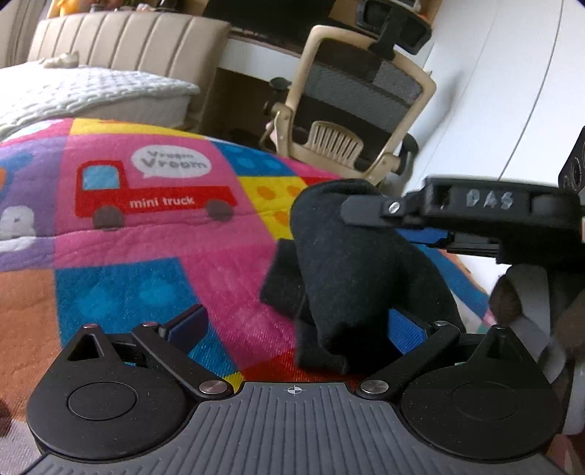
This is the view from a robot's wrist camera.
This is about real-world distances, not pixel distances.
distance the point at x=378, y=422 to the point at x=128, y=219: 21.1 centimeters.
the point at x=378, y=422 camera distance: 4.8 centimeters.
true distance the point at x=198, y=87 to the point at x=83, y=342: 119.5 centimeters.
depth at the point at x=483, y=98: 59.3 centimeters.
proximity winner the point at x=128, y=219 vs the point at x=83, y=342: The point at x=83, y=342.
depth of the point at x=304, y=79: 82.6 centimeters.
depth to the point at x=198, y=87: 99.1 centimeters.
